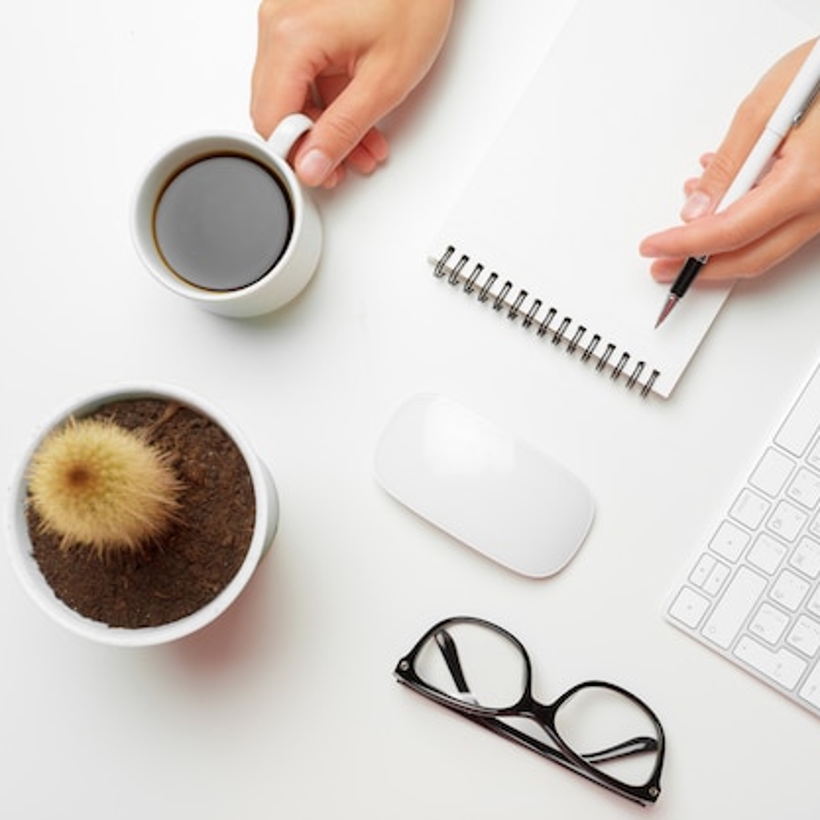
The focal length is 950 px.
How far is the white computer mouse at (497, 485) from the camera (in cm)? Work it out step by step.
Opposite edges: (384, 428), (583, 547)
True span ≈ 16.1 cm
Span in the image = √((583 - 384)² + (547 - 428)²) = 232 px
Depth = focal length × true span / span in the image = 950 × 16.1 / 232 = 65.9 cm
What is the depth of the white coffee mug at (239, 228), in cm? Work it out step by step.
Opposite edges: (229, 134), (230, 318)
True span ≈ 12.1 cm
Span in the image = √((230 - 229)² + (318 - 134)²) = 184 px
Depth = focal length × true span / span in the image = 950 × 12.1 / 184 = 62.5 cm
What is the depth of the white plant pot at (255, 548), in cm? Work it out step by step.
Opposite edges: (5, 515), (280, 515)
True span ≈ 15.4 cm
Span in the image = 280 - 5 = 275 px
Depth = focal length × true span / span in the image = 950 × 15.4 / 275 = 53.2 cm
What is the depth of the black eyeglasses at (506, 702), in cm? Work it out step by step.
Opposite edges: (415, 642), (664, 768)
True span ≈ 19.7 cm
Span in the image = √((664 - 415)² + (768 - 642)²) = 279 px
Depth = focal length × true span / span in the image = 950 × 19.7 / 279 = 67.1 cm
